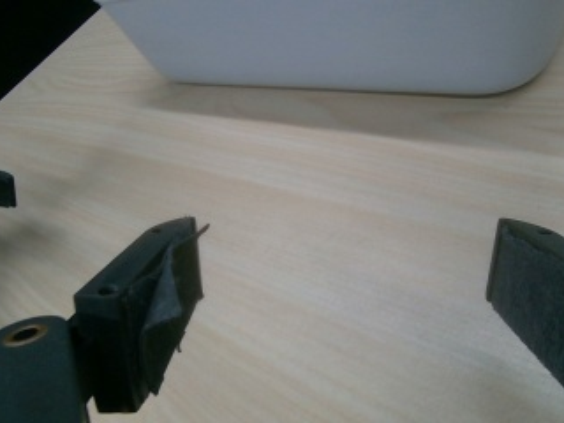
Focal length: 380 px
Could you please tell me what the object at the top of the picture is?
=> It is a smooth white or light grey item with rounded corners, possibly a plastic container, only partly in view.
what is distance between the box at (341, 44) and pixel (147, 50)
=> 167mm
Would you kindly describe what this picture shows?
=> Two dark gripper fingers are seen over a light wood-grain surface, with part of a pale, smooth object at the top edge.
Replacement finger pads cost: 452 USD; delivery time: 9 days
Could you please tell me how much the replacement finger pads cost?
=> 452 USD
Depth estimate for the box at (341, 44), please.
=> 206mm
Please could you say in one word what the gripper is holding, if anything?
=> Nothing
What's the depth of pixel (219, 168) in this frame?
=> 247mm
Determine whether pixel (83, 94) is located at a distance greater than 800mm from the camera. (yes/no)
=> no
